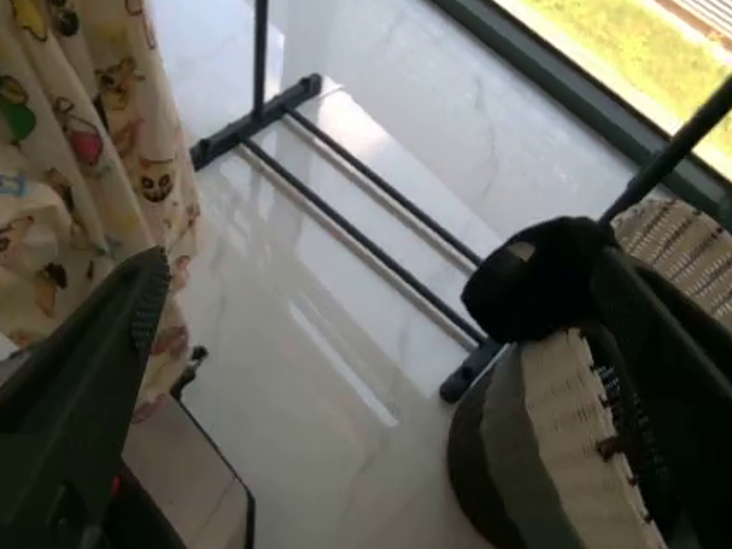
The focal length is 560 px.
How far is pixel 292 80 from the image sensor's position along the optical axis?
49.14 inches

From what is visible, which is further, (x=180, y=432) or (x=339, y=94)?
(x=339, y=94)

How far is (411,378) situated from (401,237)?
28.2 centimetres

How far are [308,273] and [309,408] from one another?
24.1cm

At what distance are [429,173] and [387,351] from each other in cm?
42.2

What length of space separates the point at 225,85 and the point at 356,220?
1.413 feet

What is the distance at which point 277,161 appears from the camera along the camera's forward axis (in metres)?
1.109

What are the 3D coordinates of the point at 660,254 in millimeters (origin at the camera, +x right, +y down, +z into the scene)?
(419, -28, 819)

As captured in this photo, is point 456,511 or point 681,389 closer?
point 681,389

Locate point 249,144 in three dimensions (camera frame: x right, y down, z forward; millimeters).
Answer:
(-234, -260, 1102)

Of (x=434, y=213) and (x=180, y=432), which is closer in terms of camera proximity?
(x=180, y=432)

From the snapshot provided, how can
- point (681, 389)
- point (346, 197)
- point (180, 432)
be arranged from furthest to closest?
point (346, 197) → point (180, 432) → point (681, 389)

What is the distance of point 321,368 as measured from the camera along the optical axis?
907 millimetres

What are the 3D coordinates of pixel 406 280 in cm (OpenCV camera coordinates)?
(7.1, 1.1, 102.0)

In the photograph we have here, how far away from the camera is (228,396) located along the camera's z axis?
2.810 feet

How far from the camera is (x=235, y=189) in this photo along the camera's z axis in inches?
41.19

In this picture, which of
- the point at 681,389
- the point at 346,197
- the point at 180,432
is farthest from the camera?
the point at 346,197

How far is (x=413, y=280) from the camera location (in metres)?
1.024

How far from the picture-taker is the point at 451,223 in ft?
3.688

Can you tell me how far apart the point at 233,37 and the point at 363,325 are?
751 mm

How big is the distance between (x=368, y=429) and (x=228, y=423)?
0.717ft

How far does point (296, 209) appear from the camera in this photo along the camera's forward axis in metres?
1.055

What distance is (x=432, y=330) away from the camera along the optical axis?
0.998 m
